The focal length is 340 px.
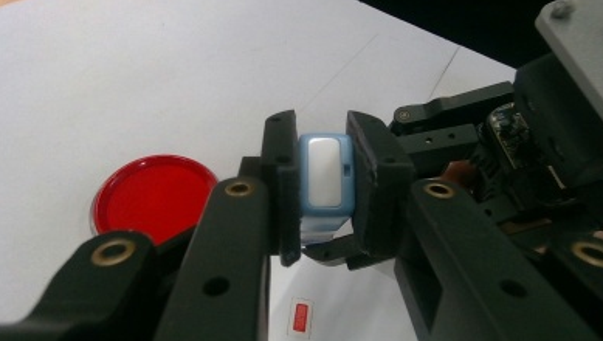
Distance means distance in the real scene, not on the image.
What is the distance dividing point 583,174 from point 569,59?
41 millimetres

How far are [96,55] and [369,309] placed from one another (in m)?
0.31

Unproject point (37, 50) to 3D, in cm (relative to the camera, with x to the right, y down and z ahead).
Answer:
(-22.8, -10.4, 28.6)

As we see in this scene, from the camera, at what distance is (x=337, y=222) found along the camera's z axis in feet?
0.35

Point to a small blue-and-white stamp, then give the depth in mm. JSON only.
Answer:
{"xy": [324, 175], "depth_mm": 100}

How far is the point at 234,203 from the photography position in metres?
0.07

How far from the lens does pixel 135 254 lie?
0.06 m

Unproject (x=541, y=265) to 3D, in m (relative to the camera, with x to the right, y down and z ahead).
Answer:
(0.046, 0.018, 0.064)

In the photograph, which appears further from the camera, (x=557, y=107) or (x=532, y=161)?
(x=532, y=161)

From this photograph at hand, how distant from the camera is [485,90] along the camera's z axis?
0.508 ft

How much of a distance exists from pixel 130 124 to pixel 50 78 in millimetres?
84

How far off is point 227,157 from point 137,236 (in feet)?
0.64

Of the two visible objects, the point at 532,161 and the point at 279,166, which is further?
the point at 532,161

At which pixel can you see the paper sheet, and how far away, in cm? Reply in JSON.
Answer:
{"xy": [341, 312], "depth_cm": 20.1}

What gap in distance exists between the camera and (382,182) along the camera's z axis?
0.278 feet

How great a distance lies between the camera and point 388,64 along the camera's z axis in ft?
1.23

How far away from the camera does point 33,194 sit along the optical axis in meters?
0.21

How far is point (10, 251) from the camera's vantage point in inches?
7.35

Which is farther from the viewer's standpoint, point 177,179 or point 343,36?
point 343,36
